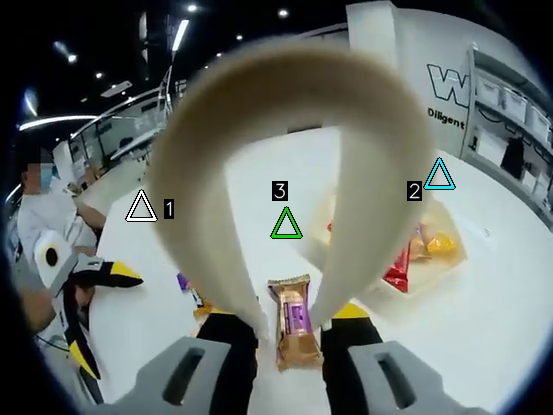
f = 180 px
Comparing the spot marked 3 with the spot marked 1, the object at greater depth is the spot marked 1.
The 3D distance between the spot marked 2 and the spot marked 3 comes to 482 mm.
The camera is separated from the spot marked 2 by 381 mm.
